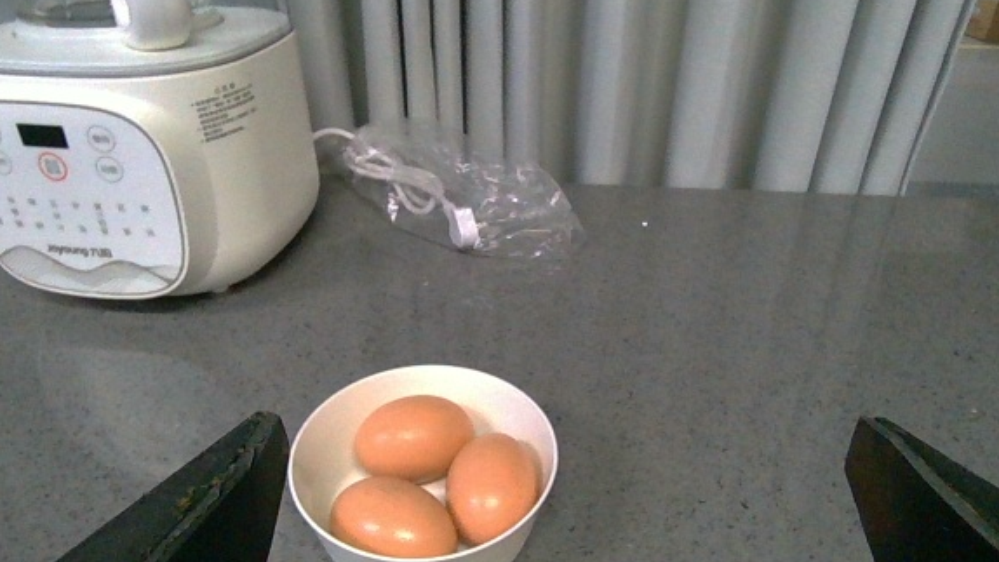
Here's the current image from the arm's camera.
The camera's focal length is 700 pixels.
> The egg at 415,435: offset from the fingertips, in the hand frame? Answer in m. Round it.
It needs 0.05 m left, 0.16 m down and 0.17 m forward.
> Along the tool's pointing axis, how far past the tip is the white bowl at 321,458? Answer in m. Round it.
Close to 0.17 m.
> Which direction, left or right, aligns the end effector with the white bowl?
Going by the photo, left.
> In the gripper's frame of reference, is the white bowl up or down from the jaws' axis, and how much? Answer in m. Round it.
Should be 0.17 m down.
